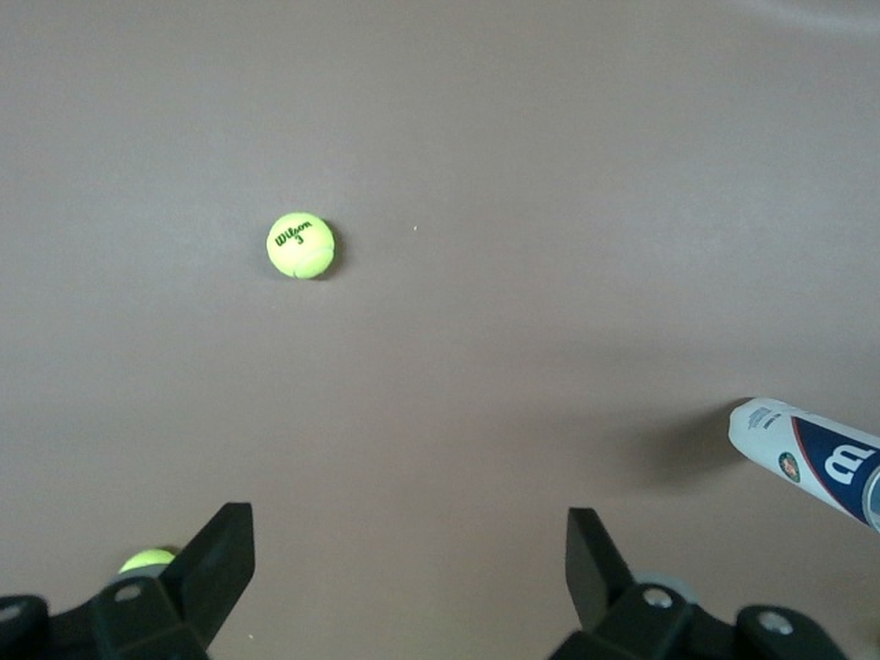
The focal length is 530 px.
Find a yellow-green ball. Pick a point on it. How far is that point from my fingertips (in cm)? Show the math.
Where the fingertips would meet: at (410, 537), depth: about 16.4 cm
Yellow-green ball: at (300, 246), depth: about 54.4 cm
Forward = object depth - fingertip depth = 54.4 - 16.4 = 38.0 cm
Right of the fingertips: about -13.7 cm
Down from the fingertips: about -15.3 cm
Total distance = sqrt(forward^2 + right^2 + down^2) = sqrt(38.0^2 + (-13.7)^2 + (-15.3)^2) = 43.2 cm
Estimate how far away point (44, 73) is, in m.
0.572
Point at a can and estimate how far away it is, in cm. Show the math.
Location: (829, 459)
Edges: (798, 485), (832, 421)
Size in pixels = sqrt((832 - 798)^2 + (485 - 421)^2) = 72 px
Real size: about 6.8 cm
Depth = focal length * real size / size in pixels = 530 * 6.8 / 72 = 50.1 cm
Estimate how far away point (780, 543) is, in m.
0.647
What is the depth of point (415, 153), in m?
0.589
